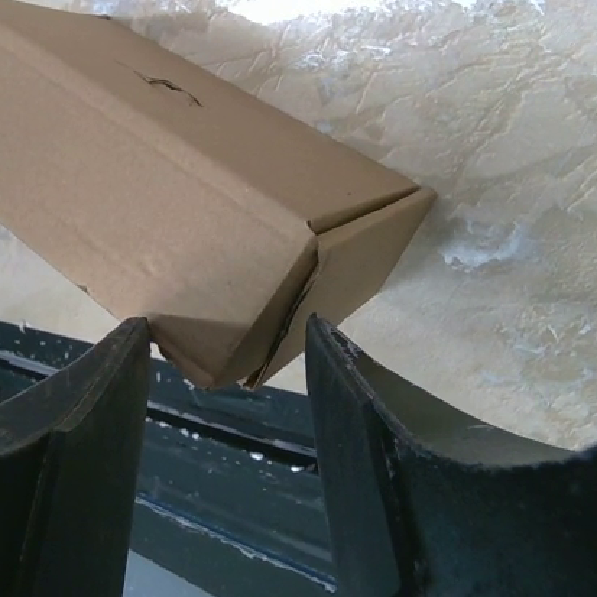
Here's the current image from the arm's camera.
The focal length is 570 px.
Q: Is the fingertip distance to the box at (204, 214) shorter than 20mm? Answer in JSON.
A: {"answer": false}
